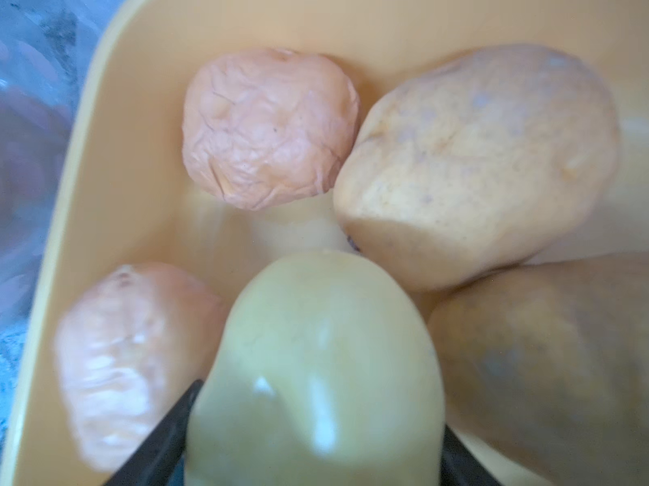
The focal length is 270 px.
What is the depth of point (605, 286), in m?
0.07
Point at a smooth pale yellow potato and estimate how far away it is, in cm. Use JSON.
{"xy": [480, 166], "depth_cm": 7.4}
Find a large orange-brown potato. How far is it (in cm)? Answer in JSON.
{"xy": [272, 103], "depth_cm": 10.3}
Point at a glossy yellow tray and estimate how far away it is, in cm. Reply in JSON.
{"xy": [151, 61], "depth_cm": 11.3}
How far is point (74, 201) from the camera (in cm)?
10.6
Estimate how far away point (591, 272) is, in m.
0.08
